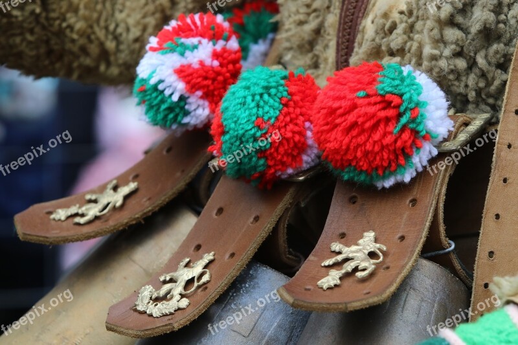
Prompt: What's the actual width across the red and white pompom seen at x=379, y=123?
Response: 6.9 centimeters

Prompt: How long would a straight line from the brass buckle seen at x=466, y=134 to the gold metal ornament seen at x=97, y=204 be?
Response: 24.4 centimeters

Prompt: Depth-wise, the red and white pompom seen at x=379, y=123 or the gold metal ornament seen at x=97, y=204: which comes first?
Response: the red and white pompom

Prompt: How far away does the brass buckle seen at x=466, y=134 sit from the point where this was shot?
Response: 51.1 centimeters

